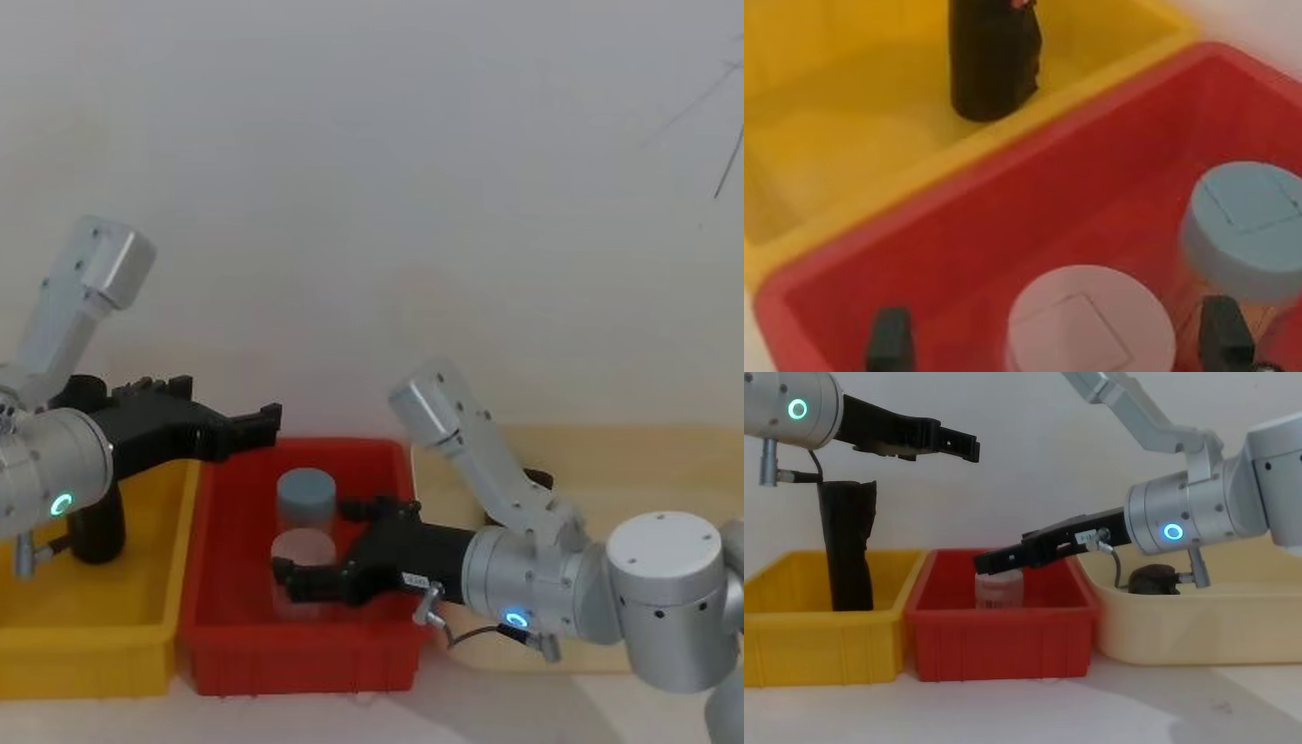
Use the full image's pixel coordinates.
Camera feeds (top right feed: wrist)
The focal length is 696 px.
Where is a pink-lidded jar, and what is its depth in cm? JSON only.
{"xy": [1092, 352], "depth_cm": 20.0}
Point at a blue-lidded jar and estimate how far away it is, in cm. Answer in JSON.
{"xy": [1255, 228], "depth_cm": 23.6}
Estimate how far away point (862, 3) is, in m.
0.404
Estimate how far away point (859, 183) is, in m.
0.351
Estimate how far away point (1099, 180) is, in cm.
32.4
